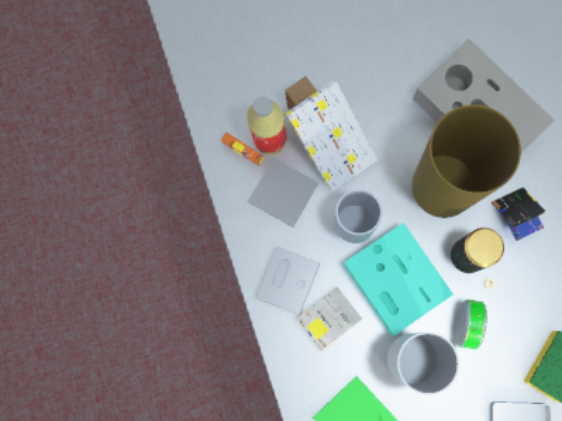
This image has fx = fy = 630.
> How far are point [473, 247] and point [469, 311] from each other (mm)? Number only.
113
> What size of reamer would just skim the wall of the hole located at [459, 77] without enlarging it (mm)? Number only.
50
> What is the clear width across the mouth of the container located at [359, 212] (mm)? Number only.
71
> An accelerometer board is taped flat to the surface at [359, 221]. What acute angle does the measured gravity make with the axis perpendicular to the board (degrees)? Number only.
0
